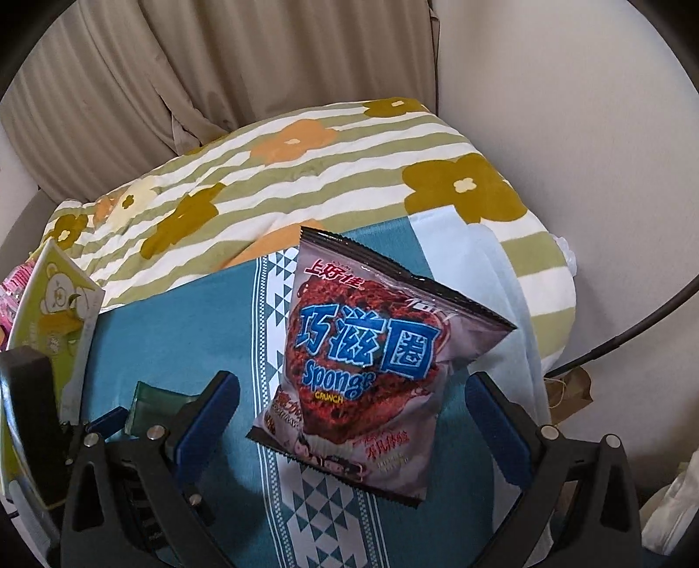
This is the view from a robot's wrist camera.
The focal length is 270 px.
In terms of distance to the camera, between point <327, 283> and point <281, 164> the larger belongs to point <281, 164>.
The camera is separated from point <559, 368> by 40.8 centimetres.
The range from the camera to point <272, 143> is 72.0 centimetres.
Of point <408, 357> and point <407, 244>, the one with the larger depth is point <407, 244>.
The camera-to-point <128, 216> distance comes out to 68.4 centimetres.
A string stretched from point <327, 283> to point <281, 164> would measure 66.4 centimetres.
